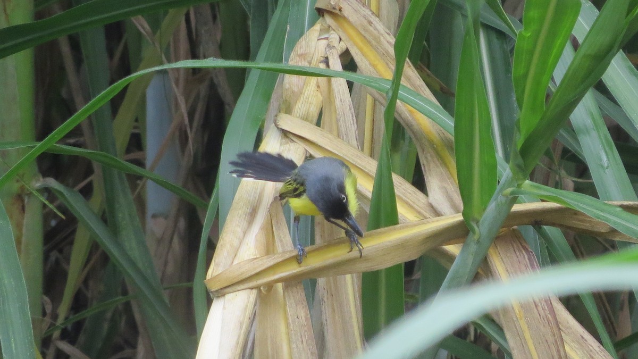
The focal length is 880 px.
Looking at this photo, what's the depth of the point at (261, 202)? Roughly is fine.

approx. 0.50 m

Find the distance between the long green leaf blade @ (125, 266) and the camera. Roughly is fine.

approx. 0.65 m

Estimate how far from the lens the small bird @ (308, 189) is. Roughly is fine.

approx. 0.57 m

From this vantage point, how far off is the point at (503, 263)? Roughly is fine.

approx. 0.45 m

